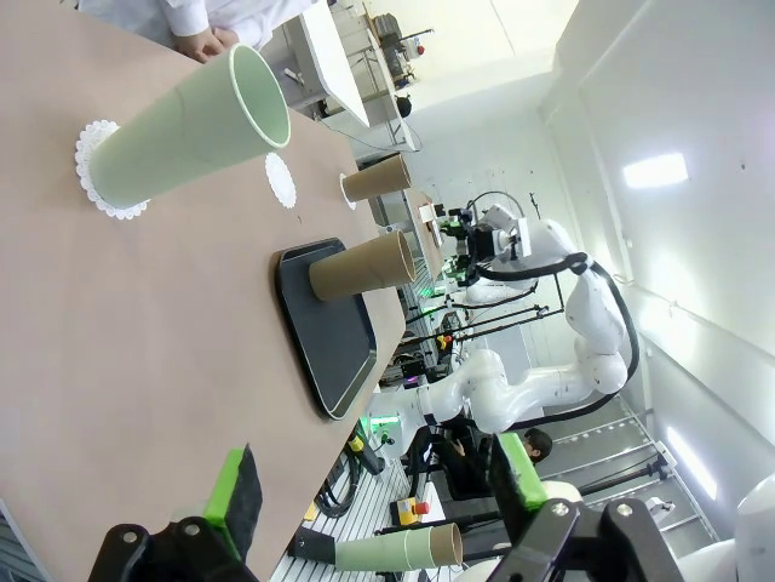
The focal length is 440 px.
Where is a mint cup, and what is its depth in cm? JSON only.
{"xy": [224, 118], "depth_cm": 25.8}
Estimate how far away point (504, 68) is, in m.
4.161
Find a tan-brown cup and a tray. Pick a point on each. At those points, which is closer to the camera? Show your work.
Tan-brown cup: pixel (380, 263), depth ≈ 64.8 cm
Tray: pixel (332, 332), depth ≈ 77.6 cm
Depths: 64.8 < 77.6
Closer to the camera: tan-brown cup
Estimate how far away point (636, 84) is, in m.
2.630
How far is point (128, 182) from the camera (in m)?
0.296
